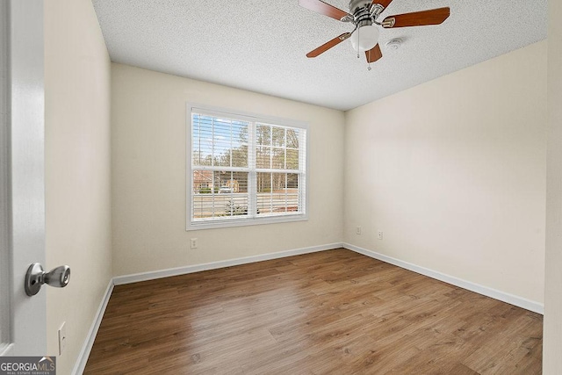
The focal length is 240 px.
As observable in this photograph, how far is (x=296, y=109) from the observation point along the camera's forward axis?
3.93 m

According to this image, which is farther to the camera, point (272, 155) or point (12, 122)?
point (272, 155)

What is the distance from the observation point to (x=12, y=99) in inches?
19.2

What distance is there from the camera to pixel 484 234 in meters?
2.60

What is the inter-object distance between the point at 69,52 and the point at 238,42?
4.56 feet

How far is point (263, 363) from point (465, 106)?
3.31 meters

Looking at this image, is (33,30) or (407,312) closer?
(33,30)

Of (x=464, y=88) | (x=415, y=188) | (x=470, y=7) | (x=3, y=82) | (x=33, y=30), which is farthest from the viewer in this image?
(x=415, y=188)

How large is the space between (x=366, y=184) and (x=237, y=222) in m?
2.23

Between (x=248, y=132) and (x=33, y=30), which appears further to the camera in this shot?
(x=248, y=132)

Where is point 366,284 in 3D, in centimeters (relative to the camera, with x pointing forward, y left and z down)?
(281, -102, 116)

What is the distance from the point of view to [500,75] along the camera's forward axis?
2.47 meters

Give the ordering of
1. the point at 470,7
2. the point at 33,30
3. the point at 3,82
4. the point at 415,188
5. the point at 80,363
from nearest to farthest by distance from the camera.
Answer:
the point at 3,82 < the point at 33,30 < the point at 80,363 < the point at 470,7 < the point at 415,188

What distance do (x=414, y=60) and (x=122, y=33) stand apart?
297 cm

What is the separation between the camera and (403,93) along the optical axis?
11.2 feet

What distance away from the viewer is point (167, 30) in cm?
212

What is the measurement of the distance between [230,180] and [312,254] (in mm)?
1852

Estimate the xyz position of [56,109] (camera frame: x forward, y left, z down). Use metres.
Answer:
(1.15, 1.09, -0.38)

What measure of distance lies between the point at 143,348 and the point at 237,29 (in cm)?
267

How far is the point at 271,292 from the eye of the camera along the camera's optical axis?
8.46 feet

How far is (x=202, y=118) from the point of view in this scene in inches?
126

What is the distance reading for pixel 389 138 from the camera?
11.9 ft

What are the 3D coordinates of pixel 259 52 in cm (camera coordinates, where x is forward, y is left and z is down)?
(245, 22, -141)
